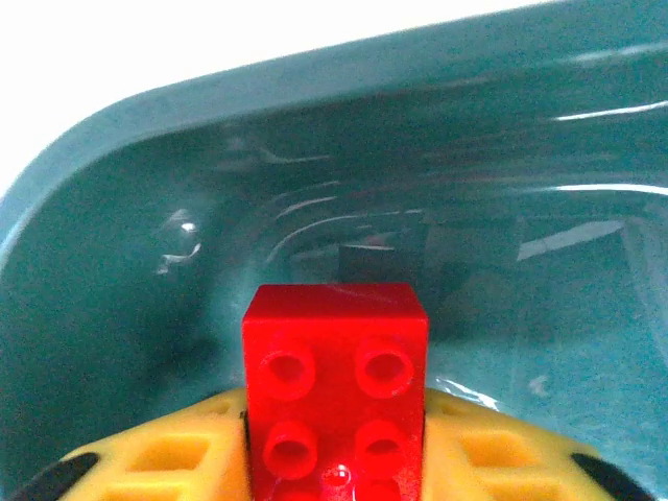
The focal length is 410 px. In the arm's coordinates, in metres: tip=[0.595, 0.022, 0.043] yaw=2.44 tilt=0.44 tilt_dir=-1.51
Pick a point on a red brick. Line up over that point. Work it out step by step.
Red brick: pixel (334, 391)
Going straight down, the gripper lands at: (336, 410)
Offset right in the picture ≈ 0.005 m
Offset up in the picture ≈ 0.013 m
Picture right, in the arm's axes = (cos(yaw), sin(yaw)) = (cos(2.44), sin(2.44)) = (-0.764, 0.645)
Picture up, in the arm's axes = (-sin(yaw), cos(yaw)) = (-0.645, -0.764)
Move = offset right × picture right + offset up × picture up = 0.005 × (-0.764, 0.645) + 0.013 × (-0.645, -0.764) = (-0.012, -0.007) m
Goal = tip + move = (0.595, 0.022) + (-0.012, -0.007) = (0.583, 0.015) m
Distance to move = √((-0.012)² + (-0.007)²) = 0.014 m
Lined up before moving (within 0.02 m)? 0.014 < 0.02, so yes
